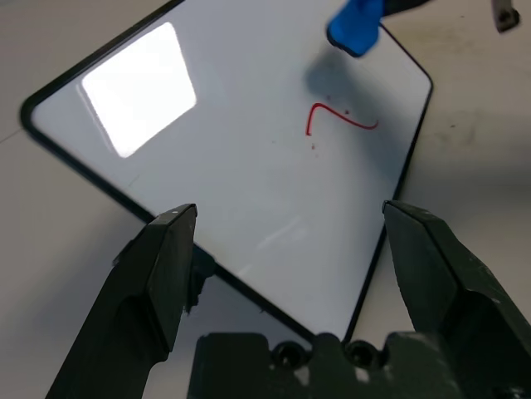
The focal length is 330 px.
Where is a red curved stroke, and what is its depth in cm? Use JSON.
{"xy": [316, 105], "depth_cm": 24.5}
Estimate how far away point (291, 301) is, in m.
0.18
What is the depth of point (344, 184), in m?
0.23
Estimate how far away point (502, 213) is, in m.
0.23
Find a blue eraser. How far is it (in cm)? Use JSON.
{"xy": [353, 29], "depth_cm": 23.3}
